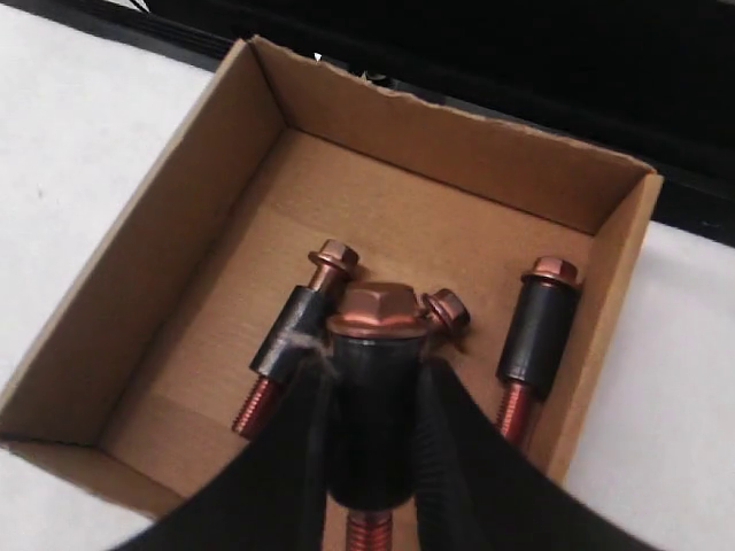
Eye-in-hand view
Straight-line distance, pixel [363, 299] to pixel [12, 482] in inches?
6.5 inches
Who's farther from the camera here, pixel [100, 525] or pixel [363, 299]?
pixel [100, 525]
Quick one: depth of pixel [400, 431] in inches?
4.1 inches
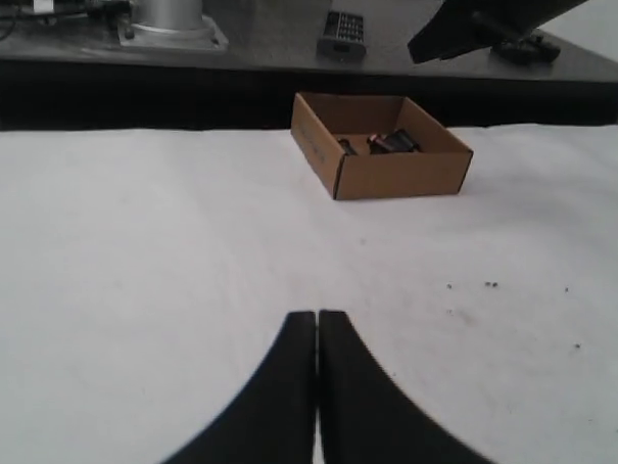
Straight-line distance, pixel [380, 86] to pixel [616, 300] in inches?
15.5 inches
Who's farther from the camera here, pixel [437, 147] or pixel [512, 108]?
pixel [512, 108]
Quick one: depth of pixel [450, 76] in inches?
28.0 inches
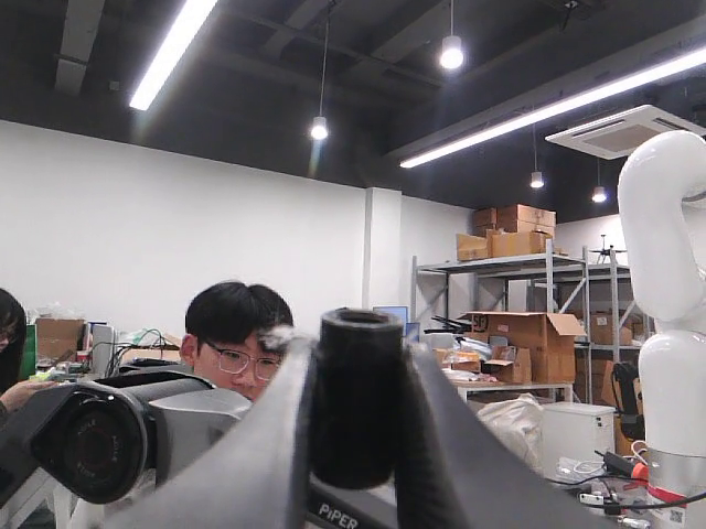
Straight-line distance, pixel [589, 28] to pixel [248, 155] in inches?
101.0 inches
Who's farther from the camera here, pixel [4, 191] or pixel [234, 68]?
pixel [234, 68]
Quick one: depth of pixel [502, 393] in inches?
132.6 inches
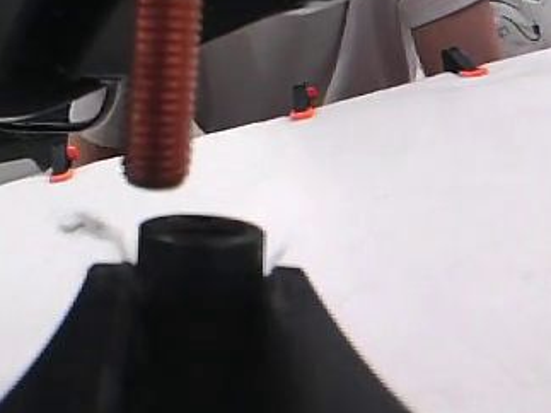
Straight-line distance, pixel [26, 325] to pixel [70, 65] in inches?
12.1 inches
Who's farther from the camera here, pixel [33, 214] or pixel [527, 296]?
pixel [33, 214]
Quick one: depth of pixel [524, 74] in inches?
26.5 inches
